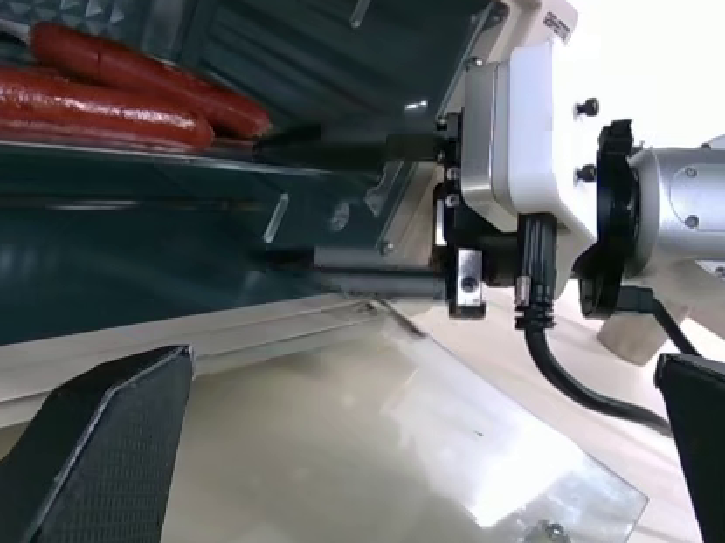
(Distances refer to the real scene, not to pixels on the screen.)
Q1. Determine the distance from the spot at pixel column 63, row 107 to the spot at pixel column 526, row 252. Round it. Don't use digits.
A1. six inches

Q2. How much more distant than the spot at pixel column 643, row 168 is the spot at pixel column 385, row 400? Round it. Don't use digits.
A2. three inches

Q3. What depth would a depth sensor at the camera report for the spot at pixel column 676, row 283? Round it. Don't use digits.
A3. ten inches

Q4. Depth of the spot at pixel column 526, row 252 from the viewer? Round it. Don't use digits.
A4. eight inches

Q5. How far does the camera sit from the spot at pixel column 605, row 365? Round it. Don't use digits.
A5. nineteen inches

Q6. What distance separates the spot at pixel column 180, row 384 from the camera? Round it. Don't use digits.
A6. four inches

